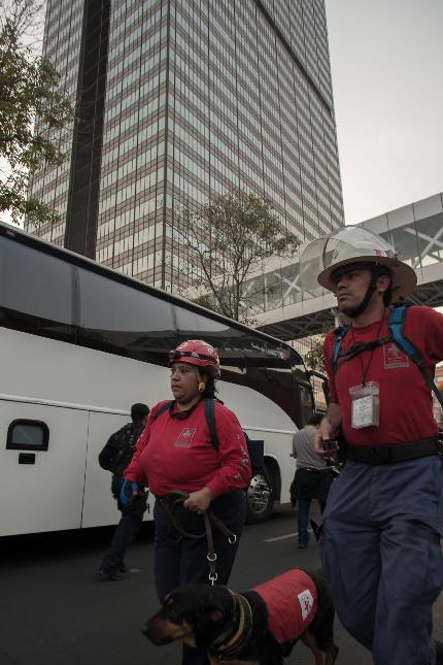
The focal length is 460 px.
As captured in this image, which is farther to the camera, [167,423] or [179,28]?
[179,28]

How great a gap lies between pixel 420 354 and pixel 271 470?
7423 mm

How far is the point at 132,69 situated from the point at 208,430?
261ft

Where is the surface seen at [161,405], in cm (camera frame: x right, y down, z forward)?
(-39, 48, 292)

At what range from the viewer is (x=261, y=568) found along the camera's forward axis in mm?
5093

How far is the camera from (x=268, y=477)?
29.0 ft

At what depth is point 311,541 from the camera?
6.87 m

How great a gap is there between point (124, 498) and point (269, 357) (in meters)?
6.81

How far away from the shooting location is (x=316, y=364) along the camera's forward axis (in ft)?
88.5

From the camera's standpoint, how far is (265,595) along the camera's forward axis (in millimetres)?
2174

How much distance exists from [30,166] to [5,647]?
1053 cm

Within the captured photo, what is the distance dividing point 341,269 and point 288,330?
110ft

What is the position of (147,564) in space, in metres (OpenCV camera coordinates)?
(-0.89, 2.81, 5.29)

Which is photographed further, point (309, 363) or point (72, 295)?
point (309, 363)

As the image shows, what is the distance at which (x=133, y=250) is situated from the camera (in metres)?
59.7

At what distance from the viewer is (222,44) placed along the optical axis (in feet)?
268

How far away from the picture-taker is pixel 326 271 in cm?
244

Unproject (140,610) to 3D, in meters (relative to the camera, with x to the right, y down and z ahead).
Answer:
(-0.68, 2.35, 3.66)

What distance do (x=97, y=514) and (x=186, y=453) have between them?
3853 mm

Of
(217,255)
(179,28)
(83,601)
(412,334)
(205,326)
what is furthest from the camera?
(179,28)

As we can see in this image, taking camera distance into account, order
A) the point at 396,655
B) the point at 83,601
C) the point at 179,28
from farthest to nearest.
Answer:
the point at 179,28, the point at 83,601, the point at 396,655

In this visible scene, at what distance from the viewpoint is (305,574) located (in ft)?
8.40

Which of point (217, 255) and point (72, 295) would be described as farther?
point (217, 255)
